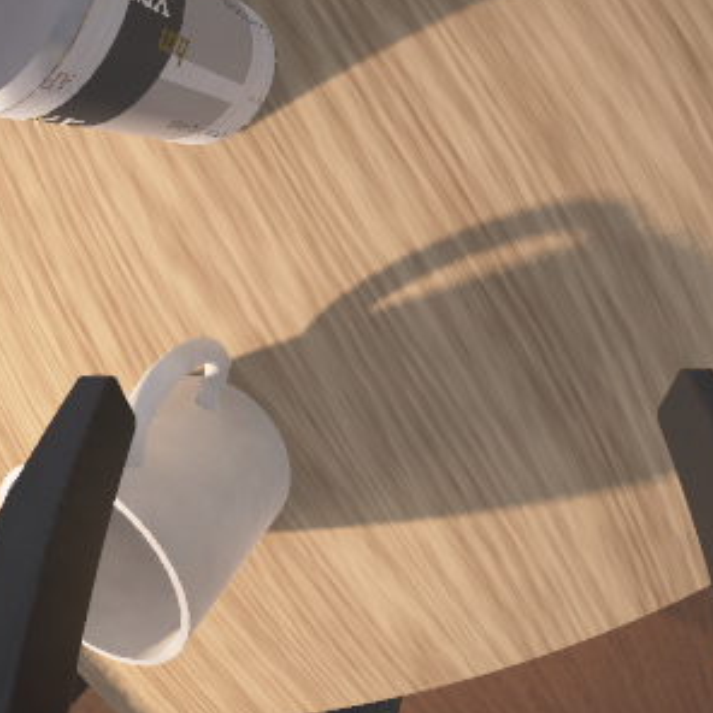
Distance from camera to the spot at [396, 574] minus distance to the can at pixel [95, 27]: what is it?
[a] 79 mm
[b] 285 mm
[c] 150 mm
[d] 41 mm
[c] 150 mm
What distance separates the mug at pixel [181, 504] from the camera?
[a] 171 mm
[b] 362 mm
[a] 171 mm
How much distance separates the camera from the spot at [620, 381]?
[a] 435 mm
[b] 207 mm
[b] 207 mm
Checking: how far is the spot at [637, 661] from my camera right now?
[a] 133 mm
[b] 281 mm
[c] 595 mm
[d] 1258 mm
[d] 1258 mm
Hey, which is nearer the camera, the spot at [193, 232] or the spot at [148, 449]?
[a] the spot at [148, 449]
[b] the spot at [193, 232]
[a] the spot at [148, 449]
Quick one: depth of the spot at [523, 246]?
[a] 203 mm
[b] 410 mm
[a] 203 mm
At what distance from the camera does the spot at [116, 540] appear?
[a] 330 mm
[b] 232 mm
[b] 232 mm
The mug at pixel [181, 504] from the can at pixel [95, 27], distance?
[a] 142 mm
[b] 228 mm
[a] 142 mm
